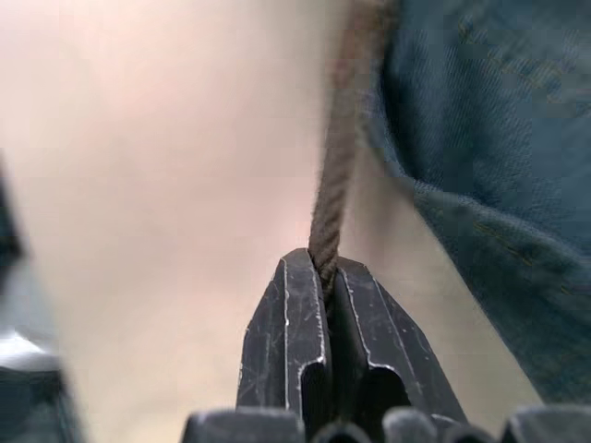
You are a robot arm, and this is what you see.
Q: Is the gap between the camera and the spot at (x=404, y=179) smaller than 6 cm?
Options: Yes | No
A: No
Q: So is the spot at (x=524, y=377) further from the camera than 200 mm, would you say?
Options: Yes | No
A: No
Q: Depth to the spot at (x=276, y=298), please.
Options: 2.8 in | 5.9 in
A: 2.8 in
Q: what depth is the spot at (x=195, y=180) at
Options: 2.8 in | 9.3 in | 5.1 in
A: 5.1 in
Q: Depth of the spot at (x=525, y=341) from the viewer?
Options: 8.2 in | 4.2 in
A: 4.2 in
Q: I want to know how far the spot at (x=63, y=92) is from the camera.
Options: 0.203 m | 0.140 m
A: 0.140 m
